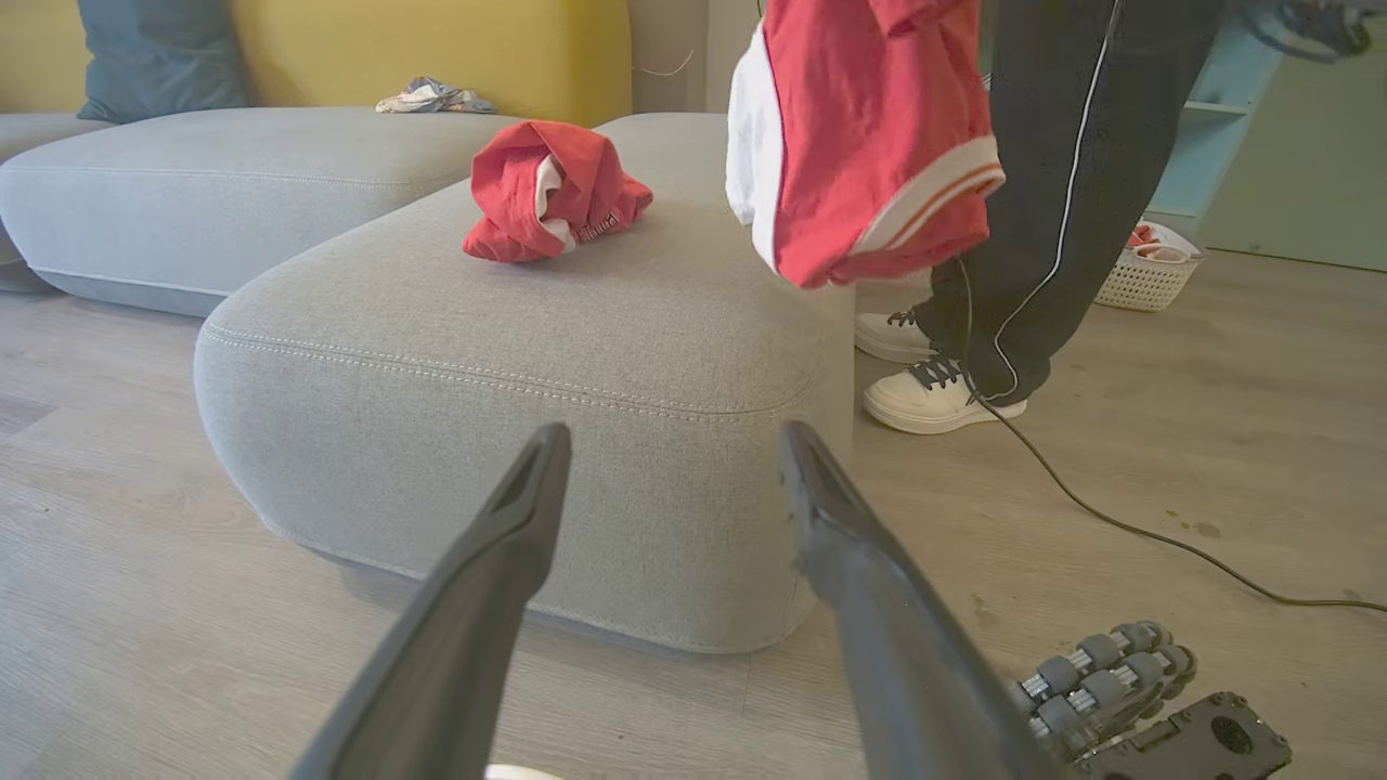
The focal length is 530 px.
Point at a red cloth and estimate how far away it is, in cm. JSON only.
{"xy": [551, 177], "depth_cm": 39.9}
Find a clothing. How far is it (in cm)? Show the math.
Pixel: (864, 169)
Edges: (729, 143), (995, 143)
Size in the image = 995 - 729 = 266 px
Real size: about 15.1 cm
Distance = focal length * real size / size in the image = 530 * 15.1 / 266 = 30.1 cm
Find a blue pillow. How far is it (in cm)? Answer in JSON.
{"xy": [160, 41], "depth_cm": 118.5}
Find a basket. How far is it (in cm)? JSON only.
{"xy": [1153, 269], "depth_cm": 118.3}
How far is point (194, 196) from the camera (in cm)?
86.0
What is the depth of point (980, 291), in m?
0.773
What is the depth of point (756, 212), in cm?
33.7
